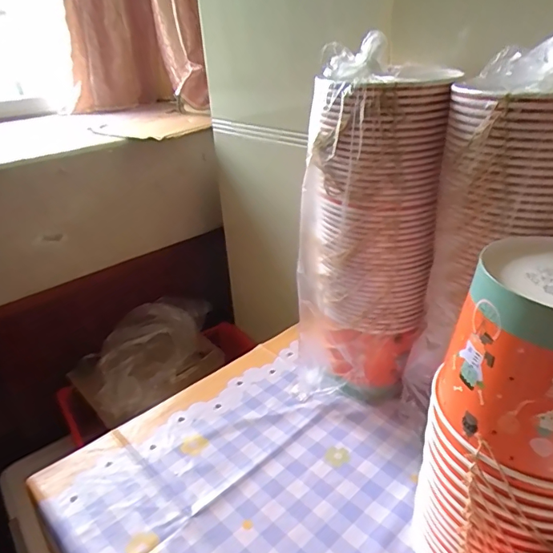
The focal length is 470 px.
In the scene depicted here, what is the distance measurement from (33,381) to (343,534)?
765 mm

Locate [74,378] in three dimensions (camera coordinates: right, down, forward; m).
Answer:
(-0.470, 0.238, 1.093)

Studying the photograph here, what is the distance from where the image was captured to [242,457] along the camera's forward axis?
2.008ft

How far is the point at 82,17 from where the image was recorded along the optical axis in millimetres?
1826

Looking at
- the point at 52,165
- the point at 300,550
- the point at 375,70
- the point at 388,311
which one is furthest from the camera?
the point at 52,165

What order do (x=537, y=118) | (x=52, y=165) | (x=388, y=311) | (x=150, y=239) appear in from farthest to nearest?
(x=150, y=239) → (x=52, y=165) → (x=388, y=311) → (x=537, y=118)

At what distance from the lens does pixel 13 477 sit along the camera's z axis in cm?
101.8

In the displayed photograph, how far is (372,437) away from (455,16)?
638 mm

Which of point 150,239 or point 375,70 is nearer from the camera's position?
point 375,70

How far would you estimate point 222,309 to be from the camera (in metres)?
1.254

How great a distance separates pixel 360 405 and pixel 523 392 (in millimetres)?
381

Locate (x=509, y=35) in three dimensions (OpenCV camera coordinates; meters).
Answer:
(0.376, -0.389, 0.757)

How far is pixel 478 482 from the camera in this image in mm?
370

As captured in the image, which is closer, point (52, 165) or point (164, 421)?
point (164, 421)

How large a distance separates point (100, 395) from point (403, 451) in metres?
0.587

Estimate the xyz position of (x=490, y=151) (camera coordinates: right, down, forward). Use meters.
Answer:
(0.198, -0.116, 0.435)

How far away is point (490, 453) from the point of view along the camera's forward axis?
1.173ft

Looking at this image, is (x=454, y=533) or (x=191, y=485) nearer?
(x=454, y=533)

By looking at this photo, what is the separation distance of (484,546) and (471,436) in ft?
0.327

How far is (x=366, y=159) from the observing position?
52.2cm

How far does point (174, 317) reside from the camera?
1056 millimetres

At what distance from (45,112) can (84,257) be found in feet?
1.621

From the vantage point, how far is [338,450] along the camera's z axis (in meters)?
0.618
